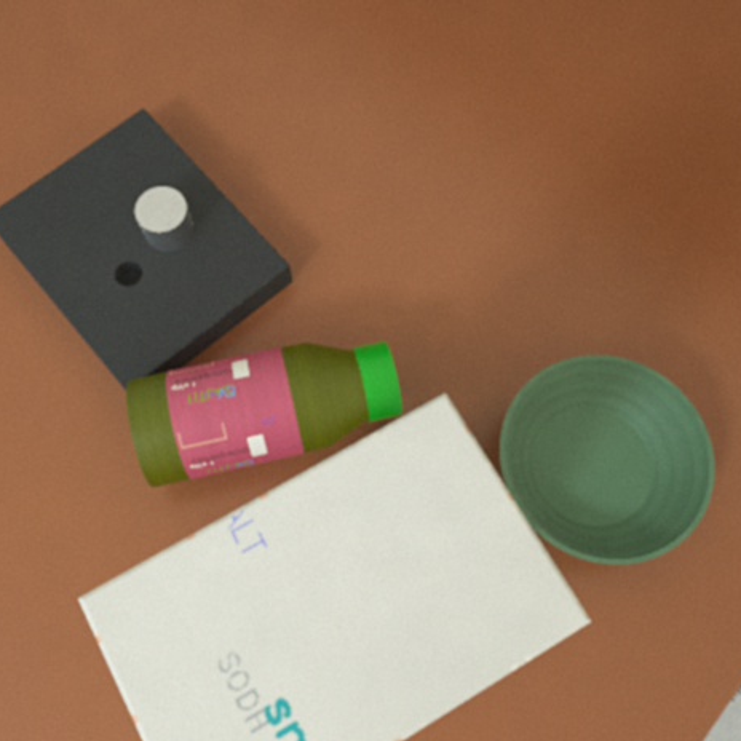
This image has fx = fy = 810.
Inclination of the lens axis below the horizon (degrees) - 71 deg
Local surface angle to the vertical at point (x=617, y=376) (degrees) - 35 deg
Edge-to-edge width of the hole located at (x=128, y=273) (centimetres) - 1.2 cm
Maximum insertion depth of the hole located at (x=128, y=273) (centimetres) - 0.9 cm
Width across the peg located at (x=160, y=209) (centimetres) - 2.1 cm
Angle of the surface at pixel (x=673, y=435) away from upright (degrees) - 42 deg
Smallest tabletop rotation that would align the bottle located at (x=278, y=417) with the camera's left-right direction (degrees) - 14 deg
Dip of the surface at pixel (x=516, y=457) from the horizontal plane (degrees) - 49 deg
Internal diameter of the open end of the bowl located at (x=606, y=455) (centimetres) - 7.8 cm
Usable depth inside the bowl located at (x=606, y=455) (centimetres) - 1.8 cm
